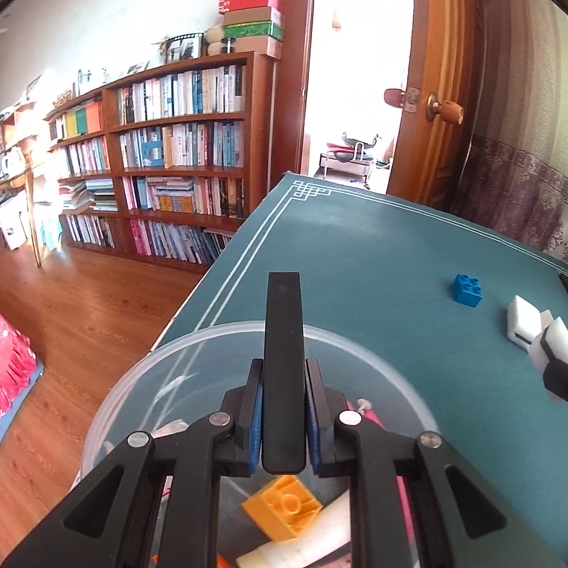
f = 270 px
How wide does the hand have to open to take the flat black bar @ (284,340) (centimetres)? Roughly 1.6 centimetres.
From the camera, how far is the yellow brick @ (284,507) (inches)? Close to 4.2 inches.
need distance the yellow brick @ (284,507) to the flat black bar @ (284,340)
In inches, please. Somewhere around 3.5 inches.
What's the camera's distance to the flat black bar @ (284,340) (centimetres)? The depth is 10.9 centimetres.
